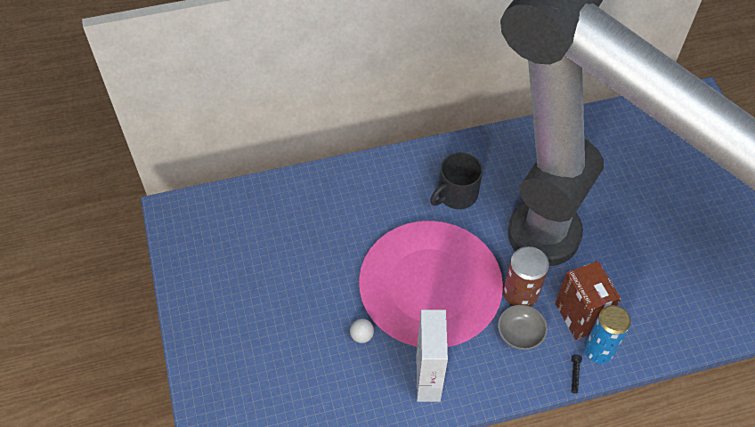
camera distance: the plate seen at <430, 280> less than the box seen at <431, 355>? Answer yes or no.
No

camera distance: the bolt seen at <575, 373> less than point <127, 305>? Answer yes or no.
Yes

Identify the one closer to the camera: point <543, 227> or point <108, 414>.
Point <543, 227>

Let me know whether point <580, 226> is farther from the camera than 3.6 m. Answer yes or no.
No

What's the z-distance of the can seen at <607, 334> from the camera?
1.52 m

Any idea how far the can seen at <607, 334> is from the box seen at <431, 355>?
0.31 m

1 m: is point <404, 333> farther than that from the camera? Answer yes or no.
Yes

